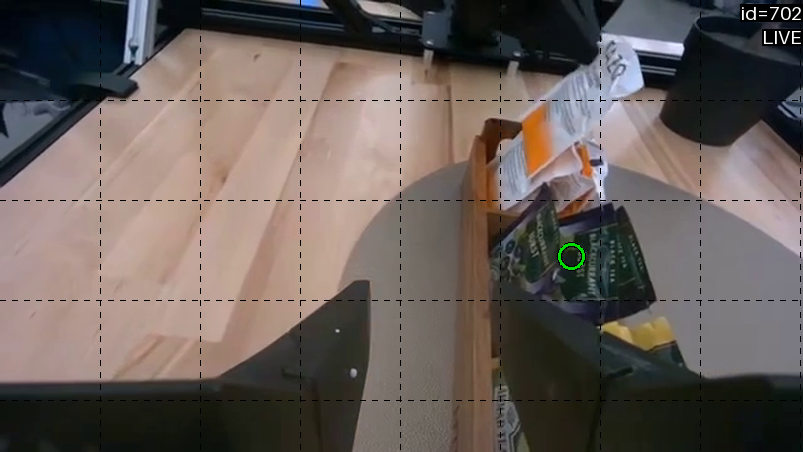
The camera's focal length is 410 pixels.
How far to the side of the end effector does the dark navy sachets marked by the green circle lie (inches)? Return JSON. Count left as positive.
{"left_in": -3.3}
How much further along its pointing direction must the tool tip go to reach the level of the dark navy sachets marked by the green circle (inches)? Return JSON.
{"result_in": 4.1}
